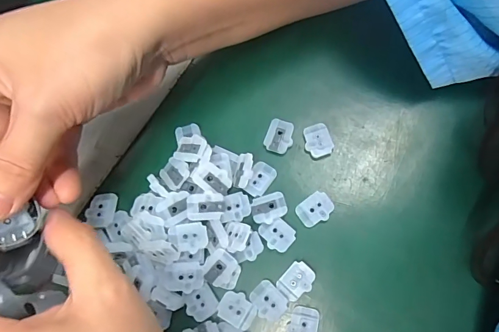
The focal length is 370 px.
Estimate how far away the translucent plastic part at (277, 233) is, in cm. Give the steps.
Endpoints: (261, 223), (288, 248)
True span ≈ 2.2 cm
Apparent span = √((288 - 261)² + (248 - 223)²) = 37 px
Depth = focal length × true span / apparent span = 370 × 2.2 / 37 = 22.0 cm
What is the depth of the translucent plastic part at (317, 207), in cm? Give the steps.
Endpoints: (300, 220), (331, 199)
True span ≈ 2.3 cm
Apparent span = √((331 - 300)² + (220 - 199)²) = 37 px
Depth = focal length × true span / apparent span = 370 × 2.3 / 37 = 23.0 cm
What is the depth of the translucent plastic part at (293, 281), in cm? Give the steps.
Endpoints: (310, 267), (285, 296)
True span ≈ 2.2 cm
Apparent span = √((310 - 285)² + (296 - 267)²) = 38 px
Depth = focal length × true span / apparent span = 370 × 2.2 / 38 = 21.4 cm
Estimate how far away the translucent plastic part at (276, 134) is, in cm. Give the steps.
Endpoints: (284, 120), (274, 153)
True span ≈ 2.2 cm
Apparent span = √((284 - 274)² + (153 - 120)²) = 34 px
Depth = focal length × true span / apparent span = 370 × 2.2 / 34 = 23.9 cm
